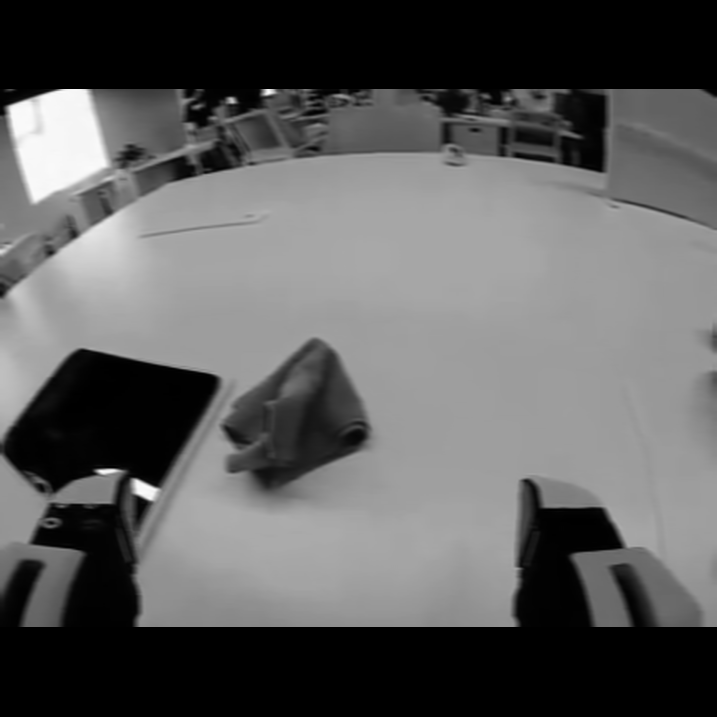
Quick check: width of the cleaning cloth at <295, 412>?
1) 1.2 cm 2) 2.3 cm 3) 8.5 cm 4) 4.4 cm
3) 8.5 cm
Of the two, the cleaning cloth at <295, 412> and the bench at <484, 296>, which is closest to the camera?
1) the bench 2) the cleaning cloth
2) the cleaning cloth
